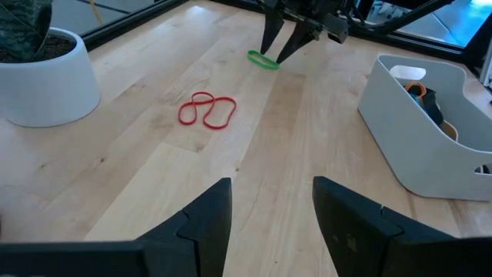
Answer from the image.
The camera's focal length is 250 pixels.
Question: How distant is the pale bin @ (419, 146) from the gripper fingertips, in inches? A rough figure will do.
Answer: 9 inches

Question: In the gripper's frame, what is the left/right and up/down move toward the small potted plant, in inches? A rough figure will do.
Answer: 8 inches to the left; 1 inch up

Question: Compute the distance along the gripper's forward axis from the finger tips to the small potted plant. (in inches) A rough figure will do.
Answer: 6 inches

